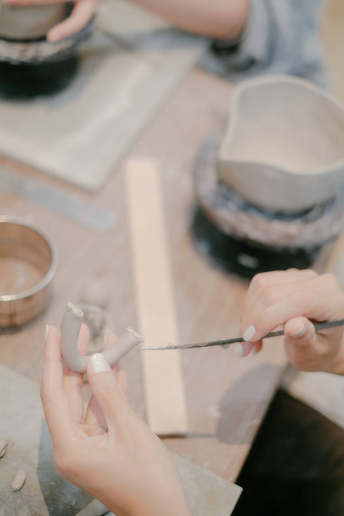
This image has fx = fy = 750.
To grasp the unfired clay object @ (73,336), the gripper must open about 5.5 centimetres.
